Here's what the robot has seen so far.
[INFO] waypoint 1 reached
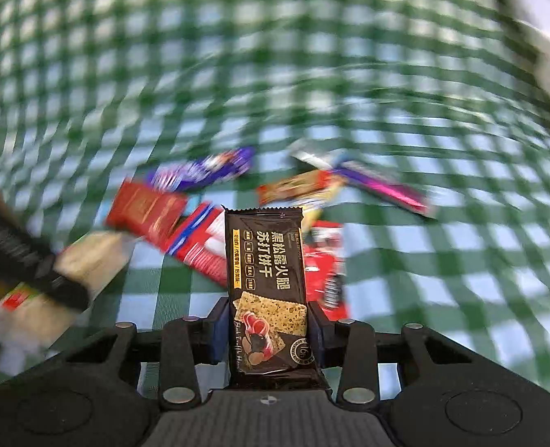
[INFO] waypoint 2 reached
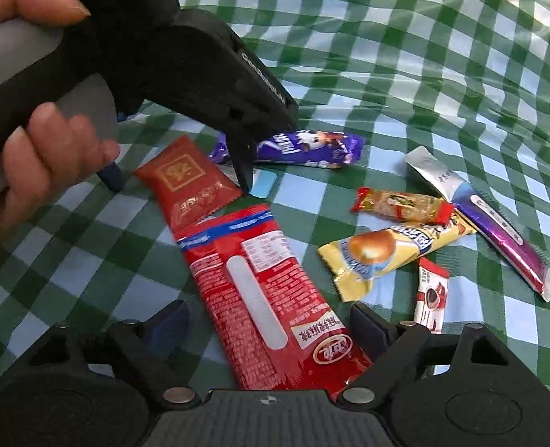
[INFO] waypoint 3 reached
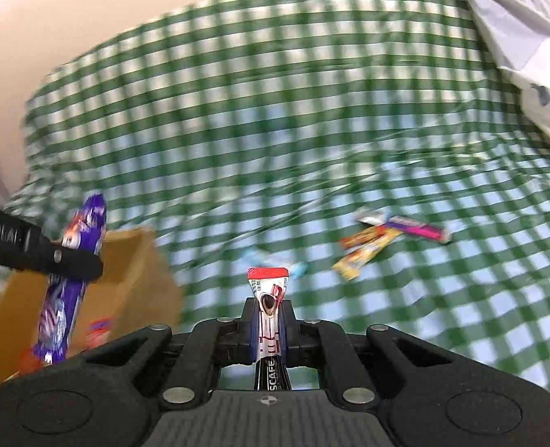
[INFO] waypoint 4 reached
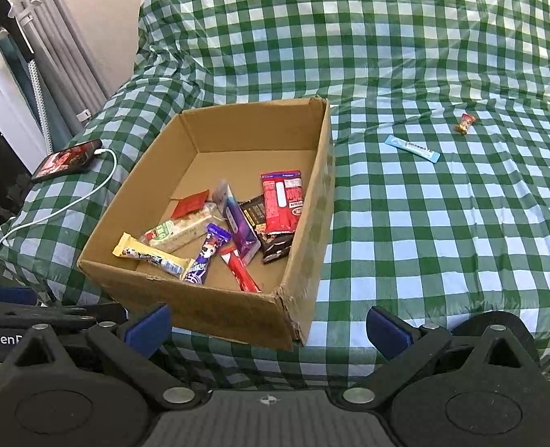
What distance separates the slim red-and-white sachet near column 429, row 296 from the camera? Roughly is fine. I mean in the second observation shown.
Around 16 cm
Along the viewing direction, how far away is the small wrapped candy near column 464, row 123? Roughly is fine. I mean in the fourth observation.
Around 51 cm
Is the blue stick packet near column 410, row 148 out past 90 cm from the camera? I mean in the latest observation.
No
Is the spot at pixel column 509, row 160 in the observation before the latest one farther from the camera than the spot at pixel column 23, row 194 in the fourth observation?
No
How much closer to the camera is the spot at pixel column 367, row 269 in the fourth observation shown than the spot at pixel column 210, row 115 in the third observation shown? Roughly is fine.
24 cm
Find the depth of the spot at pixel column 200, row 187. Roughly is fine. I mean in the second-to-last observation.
Around 65 cm
